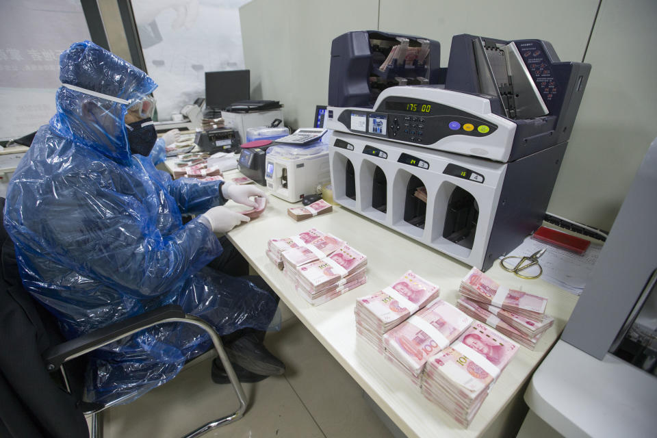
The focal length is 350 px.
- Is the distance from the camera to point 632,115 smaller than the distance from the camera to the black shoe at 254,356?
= yes
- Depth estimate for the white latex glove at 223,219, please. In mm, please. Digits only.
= 1015
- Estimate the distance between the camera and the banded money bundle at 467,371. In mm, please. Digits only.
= 552
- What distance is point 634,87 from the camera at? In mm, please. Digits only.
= 868
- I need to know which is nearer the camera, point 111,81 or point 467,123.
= point 467,123
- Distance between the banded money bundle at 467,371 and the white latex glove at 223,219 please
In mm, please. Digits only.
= 739
